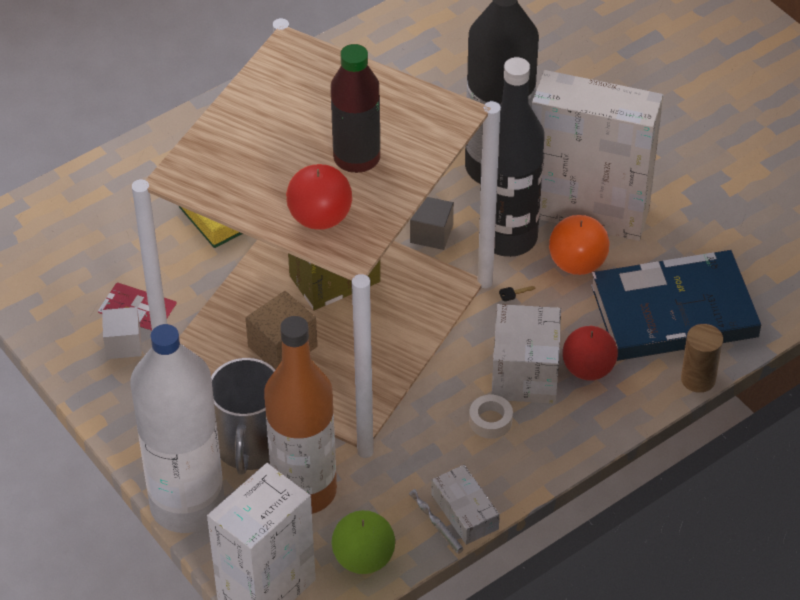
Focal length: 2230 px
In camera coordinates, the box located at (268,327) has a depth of 2.70 m.
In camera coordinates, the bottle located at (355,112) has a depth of 2.45 m.
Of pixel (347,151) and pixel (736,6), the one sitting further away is pixel (736,6).
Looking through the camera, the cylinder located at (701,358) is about 2.66 m away.
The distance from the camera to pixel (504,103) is 2.68 m.
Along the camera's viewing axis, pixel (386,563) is 2.53 m out.
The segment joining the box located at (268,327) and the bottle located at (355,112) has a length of 0.36 m.
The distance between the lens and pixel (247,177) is 2.52 m.
